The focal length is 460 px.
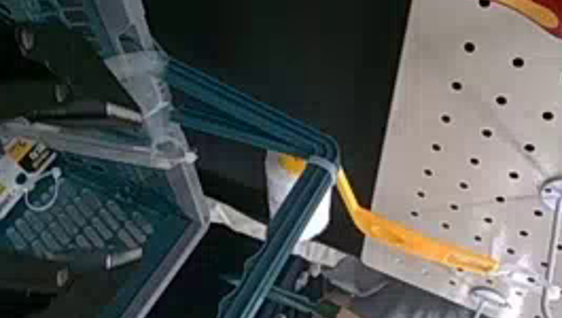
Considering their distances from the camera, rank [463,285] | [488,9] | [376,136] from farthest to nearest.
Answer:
[463,285]
[376,136]
[488,9]

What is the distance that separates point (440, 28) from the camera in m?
0.266

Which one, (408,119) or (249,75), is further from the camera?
(249,75)

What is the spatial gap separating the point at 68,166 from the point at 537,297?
431mm

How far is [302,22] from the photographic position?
33.3 centimetres

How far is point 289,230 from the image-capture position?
200 mm

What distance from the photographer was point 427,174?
35.4cm

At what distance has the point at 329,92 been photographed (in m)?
0.368

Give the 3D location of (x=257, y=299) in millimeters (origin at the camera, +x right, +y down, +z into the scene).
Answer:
(-9, 58, 186)

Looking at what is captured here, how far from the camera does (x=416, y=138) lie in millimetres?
334

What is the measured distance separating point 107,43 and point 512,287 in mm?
380

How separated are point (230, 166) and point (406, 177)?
21.4cm

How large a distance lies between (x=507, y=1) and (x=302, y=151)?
0.392 feet

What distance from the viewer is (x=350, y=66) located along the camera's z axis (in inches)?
13.36

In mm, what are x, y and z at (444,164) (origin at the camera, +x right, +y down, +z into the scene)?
(123, 4, 336)

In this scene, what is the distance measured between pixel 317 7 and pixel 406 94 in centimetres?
8.4

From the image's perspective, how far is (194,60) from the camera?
42.1 centimetres

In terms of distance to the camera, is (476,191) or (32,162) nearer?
(476,191)

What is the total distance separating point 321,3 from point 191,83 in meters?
0.118

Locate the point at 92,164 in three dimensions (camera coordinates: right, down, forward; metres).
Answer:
(-0.150, 0.005, 0.390)

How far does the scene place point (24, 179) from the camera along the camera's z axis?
38.7 cm

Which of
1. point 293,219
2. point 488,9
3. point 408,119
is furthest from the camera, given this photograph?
point 408,119

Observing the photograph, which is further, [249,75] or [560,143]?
[249,75]
